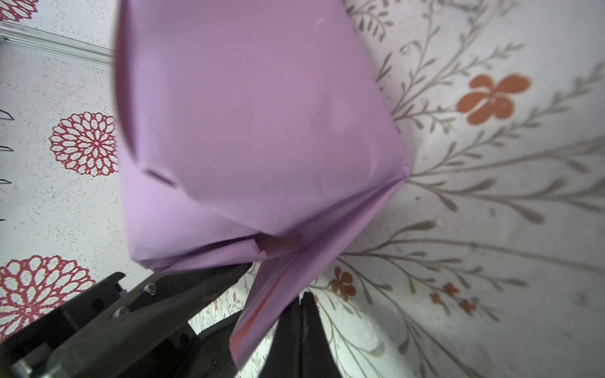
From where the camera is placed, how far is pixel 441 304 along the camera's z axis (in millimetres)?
70

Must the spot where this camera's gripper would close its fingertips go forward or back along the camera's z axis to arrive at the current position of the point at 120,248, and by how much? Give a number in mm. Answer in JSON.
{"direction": "forward", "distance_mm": 466}

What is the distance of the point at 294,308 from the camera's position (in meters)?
0.081

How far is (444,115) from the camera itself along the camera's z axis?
6.8cm

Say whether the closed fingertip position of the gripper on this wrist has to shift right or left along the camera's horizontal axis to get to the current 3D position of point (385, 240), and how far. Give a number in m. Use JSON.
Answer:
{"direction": "right", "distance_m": 0.035}

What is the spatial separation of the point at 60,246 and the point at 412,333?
74.4 cm

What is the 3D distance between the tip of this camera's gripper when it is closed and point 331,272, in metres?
0.024

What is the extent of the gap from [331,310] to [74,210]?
0.709m

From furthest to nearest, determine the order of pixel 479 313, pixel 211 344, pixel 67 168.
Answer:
pixel 67 168, pixel 211 344, pixel 479 313

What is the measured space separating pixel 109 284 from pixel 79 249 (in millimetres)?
575

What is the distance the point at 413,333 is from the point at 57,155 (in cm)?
79.6

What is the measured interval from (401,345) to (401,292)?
0.019 metres

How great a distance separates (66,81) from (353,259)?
2.781 feet

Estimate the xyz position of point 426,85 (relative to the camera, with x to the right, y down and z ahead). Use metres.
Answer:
(0.043, -0.031, 0.072)

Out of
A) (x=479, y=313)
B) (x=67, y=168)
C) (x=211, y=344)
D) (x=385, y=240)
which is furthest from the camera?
(x=67, y=168)

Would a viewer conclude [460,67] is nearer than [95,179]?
Yes

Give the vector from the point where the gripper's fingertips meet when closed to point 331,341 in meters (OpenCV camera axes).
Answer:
(0.017, 0.028, 0.018)

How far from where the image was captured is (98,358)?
85mm

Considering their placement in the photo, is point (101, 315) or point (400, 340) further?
point (101, 315)

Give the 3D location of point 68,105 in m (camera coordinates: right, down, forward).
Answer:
(-0.612, -0.192, 0.554)

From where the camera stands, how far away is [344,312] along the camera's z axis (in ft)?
0.342

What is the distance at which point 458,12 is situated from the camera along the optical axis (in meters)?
0.064

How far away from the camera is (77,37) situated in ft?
1.827

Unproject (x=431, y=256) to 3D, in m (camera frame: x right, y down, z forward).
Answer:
(0.045, 0.023, 0.073)

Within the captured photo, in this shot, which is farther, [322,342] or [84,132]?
[84,132]

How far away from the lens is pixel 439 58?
0.224 feet

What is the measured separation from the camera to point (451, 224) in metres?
0.068
